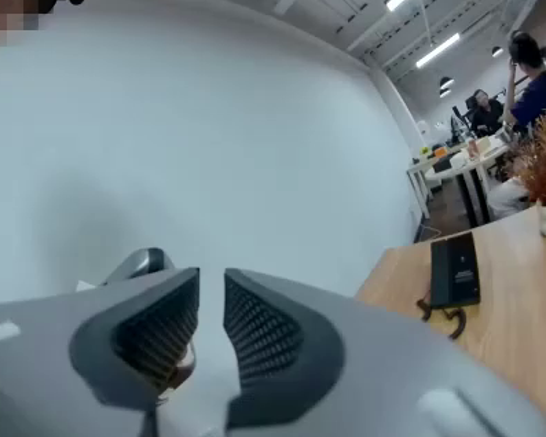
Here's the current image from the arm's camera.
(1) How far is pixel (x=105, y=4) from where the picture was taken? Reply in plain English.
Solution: Pixel (x=105, y=4) appears at a camera distance of 19.1 in.
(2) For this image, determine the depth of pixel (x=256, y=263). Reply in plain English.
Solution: The camera is separated from pixel (x=256, y=263) by 33.9 in.
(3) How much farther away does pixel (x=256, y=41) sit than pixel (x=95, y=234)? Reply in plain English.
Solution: The front-to-back separation from pixel (x=95, y=234) back to pixel (x=256, y=41) is 30.5 in.
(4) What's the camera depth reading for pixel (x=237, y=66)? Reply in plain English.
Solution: In camera coordinates, pixel (x=237, y=66) has a depth of 40.8 in.
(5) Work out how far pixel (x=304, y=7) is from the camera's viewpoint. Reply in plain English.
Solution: The depth of pixel (x=304, y=7) is 67.4 in.
